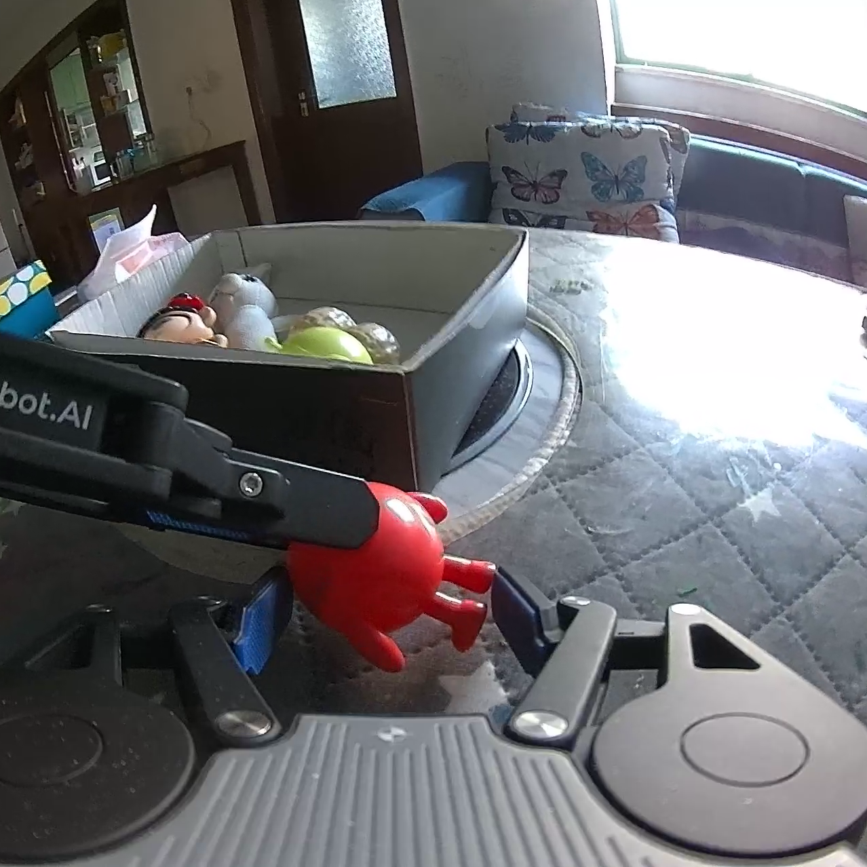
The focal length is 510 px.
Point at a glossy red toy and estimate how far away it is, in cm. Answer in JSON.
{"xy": [375, 576], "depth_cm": 12.4}
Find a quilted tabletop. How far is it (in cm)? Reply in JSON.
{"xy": [765, 528], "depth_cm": 17.4}
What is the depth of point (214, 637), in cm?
7.9
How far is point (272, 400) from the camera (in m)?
0.209
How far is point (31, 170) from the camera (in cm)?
306.4
